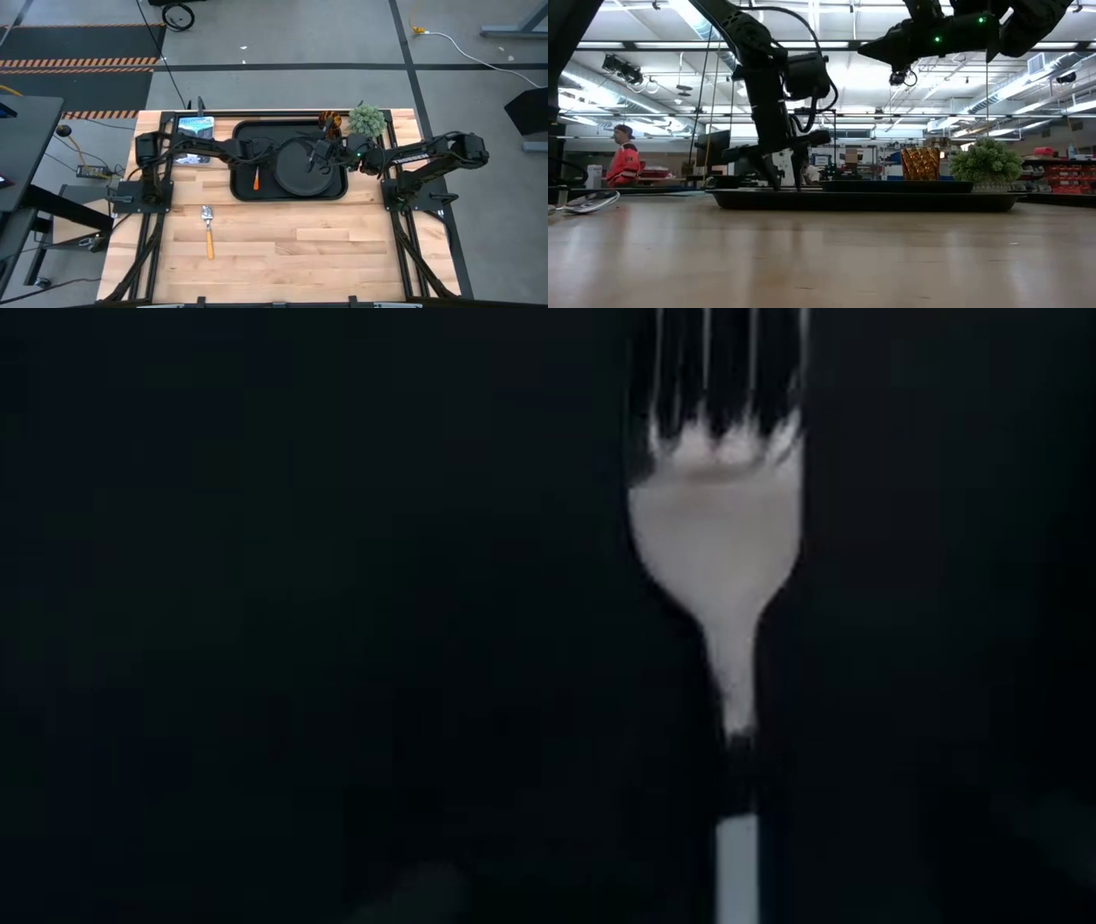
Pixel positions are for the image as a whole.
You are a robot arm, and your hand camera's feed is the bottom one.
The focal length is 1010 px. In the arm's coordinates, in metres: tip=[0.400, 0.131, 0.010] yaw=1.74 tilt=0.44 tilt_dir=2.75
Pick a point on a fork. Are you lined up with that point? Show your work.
Fork: at (717, 509)
Spot straight below the gripper: (752, 768)
Offset right in the image ≈ -0.005 m
Offset up in the image ≈ 0.031 m
Image right, in the arm's axes = (cos(yaw), sin(yaw)) = (cos(1.74), sin(1.74)) = (-0.168, 0.986)
Image up, in the arm's axes = (-sin(yaw), cos(yaw)) = (-0.986, -0.168)
Move = offset right × image right + offset up × image up = -0.005 × (-0.168, 0.986) + 0.031 × (-0.986, -0.168) = (-0.030, -0.010) m
New position = tip + move = (0.400, 0.131) + (-0.030, -0.010) = (0.370, 0.121) m
Length of the move = √((-0.030)² + (-0.010)²) = 0.032 m
Lined up (within 0.02 m)? 0.032 ≥ 0.02, so no
